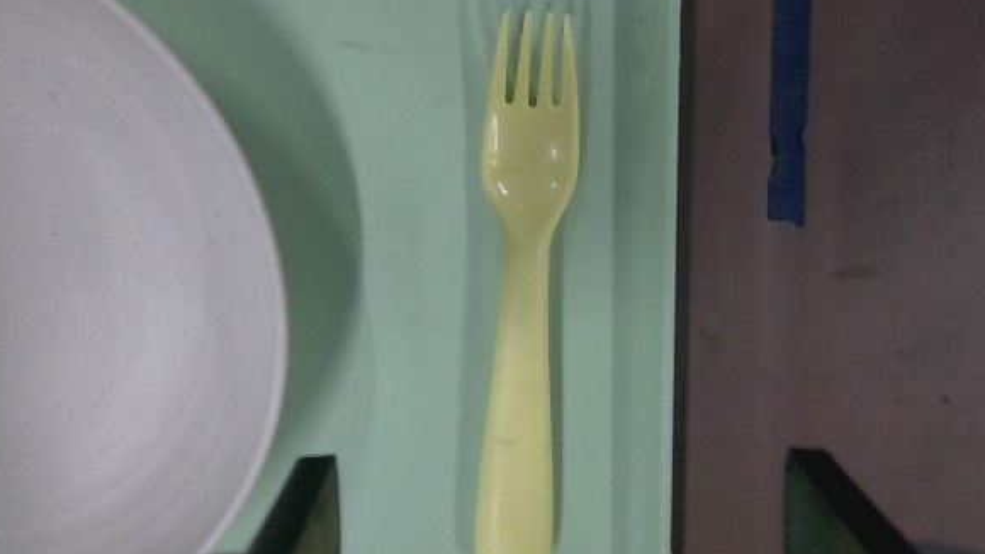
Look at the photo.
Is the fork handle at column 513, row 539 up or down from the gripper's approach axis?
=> Down
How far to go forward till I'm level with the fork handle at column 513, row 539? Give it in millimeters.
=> Approximately 57 millimeters
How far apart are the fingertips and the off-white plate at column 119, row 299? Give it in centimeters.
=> Approximately 12.8 centimeters
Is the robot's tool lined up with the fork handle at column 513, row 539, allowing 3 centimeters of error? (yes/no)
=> No
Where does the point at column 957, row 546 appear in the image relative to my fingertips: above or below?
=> Below
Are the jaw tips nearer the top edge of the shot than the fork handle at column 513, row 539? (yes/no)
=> Yes
